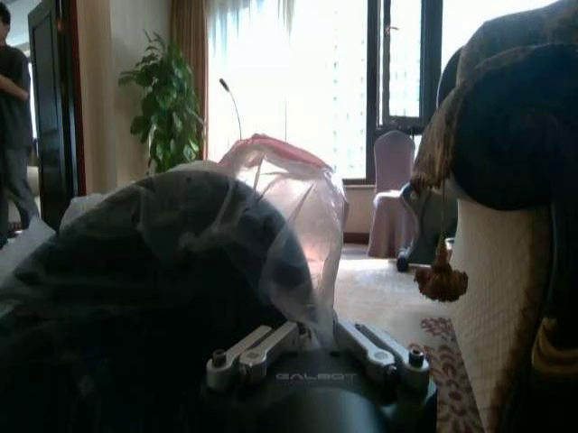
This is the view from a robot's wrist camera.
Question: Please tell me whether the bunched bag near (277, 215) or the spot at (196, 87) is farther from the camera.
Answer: The spot at (196, 87).

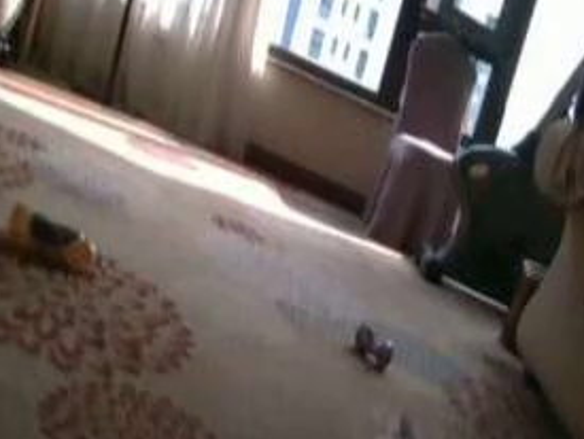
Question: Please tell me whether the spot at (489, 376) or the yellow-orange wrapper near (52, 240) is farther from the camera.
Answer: The spot at (489, 376).

